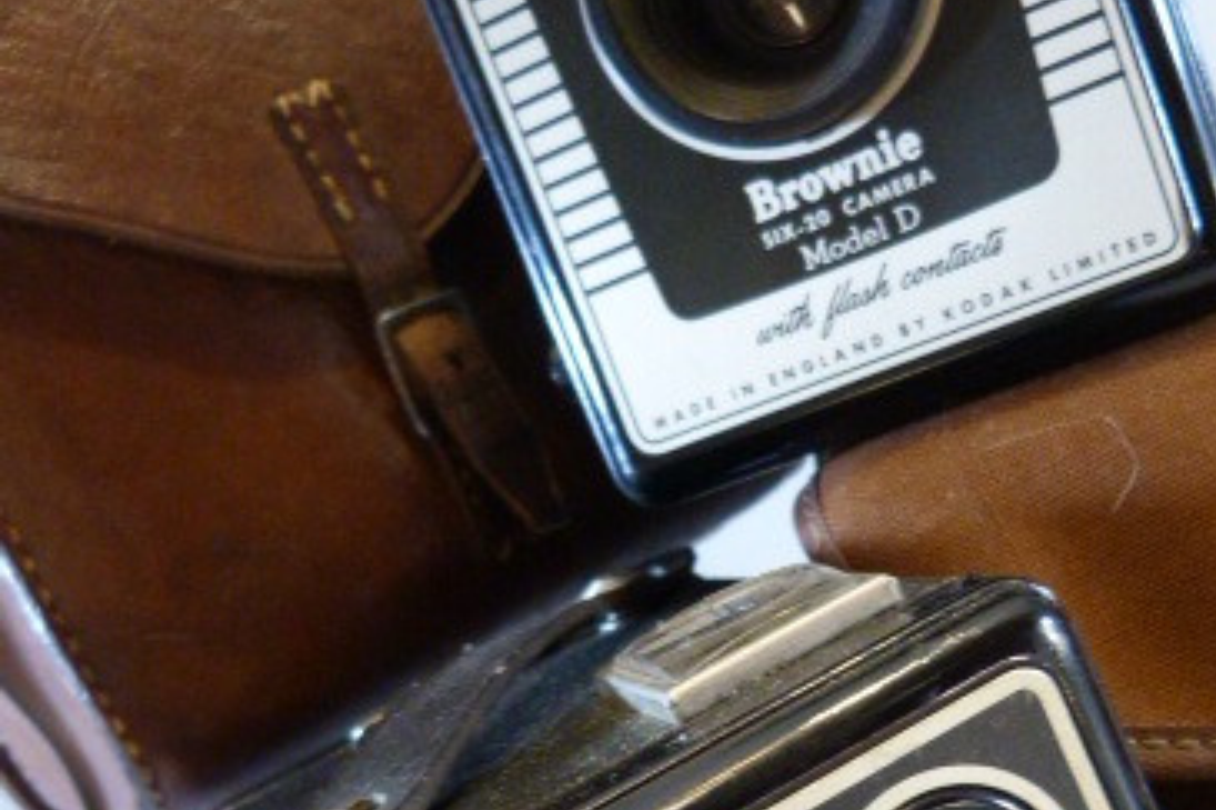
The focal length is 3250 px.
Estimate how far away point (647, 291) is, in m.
0.321
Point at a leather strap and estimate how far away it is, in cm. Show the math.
Pixel: (421, 325)
Edges: (298, 88), (534, 531)
Apparent span = sqrt((534 - 298)^2 + (531 - 88)^2) = 502 px
Physical span: about 5.4 cm
Depth = focal length * physical span / apparent span = 3250 * 5.4 / 502 = 35.0 cm
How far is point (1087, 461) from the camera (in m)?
0.300
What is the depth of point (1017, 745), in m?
0.258
